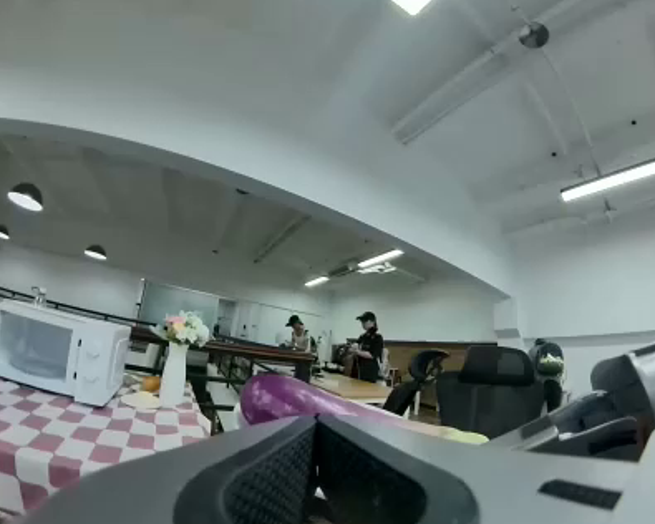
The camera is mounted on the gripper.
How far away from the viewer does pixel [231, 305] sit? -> 5.45 meters
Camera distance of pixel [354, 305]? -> 5.82 meters
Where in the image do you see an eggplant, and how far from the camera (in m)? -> [287, 400], 0.16 meters
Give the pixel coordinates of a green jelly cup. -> green jelly cup not visible
